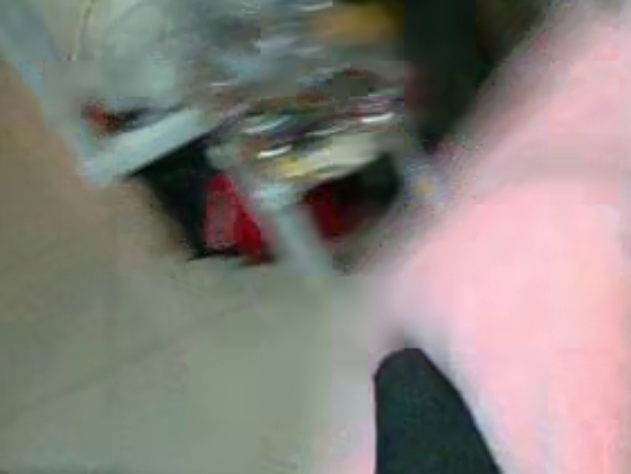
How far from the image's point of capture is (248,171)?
1.330 m

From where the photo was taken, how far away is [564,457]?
6.0 cm

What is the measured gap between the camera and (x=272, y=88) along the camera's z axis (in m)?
1.231

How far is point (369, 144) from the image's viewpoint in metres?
1.253

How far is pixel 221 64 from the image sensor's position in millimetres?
1194

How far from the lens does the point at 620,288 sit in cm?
6.9

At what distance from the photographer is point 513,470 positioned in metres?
0.062

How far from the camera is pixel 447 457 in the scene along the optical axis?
0.063 meters
